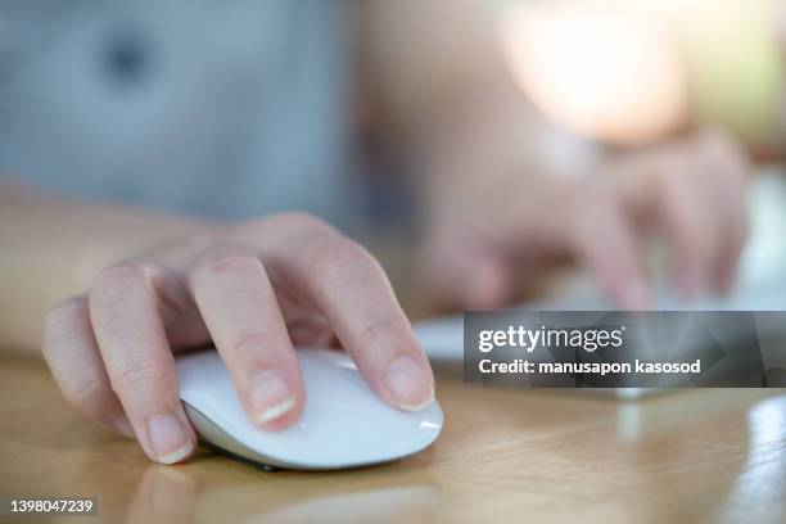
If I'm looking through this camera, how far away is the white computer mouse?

38.9 cm

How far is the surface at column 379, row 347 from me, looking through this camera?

40.2 cm

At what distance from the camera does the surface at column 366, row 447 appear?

38.7 cm

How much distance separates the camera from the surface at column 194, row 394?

40.3 cm

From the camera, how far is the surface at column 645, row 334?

45.8 cm

